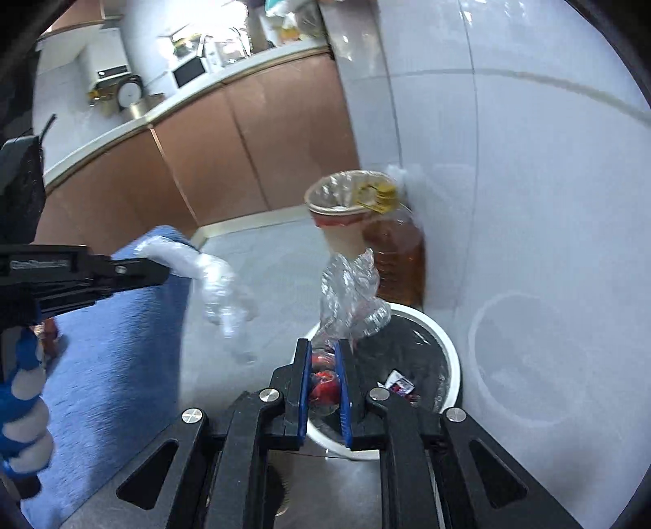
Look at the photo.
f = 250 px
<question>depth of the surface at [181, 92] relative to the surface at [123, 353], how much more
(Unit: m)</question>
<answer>0.528</answer>
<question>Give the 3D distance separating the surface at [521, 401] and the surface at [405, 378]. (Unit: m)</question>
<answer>0.337</answer>
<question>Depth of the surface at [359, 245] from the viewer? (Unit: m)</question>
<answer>0.700</answer>
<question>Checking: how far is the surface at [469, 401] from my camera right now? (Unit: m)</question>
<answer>0.271</answer>
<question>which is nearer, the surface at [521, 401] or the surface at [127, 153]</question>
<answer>surface at [521, 401]</answer>
